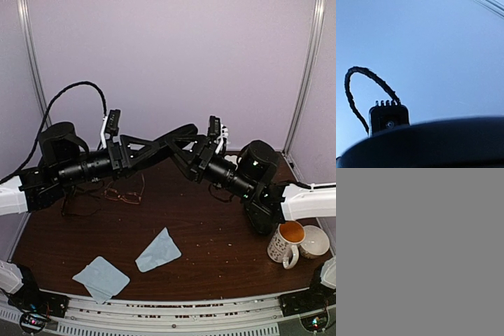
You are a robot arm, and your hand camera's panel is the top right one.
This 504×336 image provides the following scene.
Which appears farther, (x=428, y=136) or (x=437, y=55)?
(x=437, y=55)

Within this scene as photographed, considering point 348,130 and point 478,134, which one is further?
point 348,130

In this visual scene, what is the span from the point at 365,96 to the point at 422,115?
0.188 m

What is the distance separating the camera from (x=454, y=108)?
69.3cm

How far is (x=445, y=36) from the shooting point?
29.11 inches

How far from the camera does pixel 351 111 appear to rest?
2.267ft

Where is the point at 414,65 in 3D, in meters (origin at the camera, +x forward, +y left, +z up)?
(0.720, 0.016, 0.058)

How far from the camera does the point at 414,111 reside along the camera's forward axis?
0.692m

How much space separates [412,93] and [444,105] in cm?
10.6

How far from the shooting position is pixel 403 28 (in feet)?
2.444

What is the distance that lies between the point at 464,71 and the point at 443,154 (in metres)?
0.687

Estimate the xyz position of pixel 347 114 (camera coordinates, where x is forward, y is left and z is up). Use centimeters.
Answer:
(68.9, 23.0, -9.4)

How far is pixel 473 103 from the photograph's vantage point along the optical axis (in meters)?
0.697

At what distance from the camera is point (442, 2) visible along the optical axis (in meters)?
0.765

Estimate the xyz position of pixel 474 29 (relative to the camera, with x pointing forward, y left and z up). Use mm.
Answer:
(746, -184, 185)

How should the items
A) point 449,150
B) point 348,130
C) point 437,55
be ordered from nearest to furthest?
point 449,150
point 348,130
point 437,55

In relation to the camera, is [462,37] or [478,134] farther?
[462,37]

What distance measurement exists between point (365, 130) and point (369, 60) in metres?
0.224

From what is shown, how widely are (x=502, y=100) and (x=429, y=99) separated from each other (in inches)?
9.32

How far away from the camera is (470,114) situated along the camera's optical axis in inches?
27.17

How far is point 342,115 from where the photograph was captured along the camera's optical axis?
68.8 cm

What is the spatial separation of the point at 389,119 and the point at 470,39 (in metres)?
0.598

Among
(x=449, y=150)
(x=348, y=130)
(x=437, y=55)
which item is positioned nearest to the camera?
(x=449, y=150)
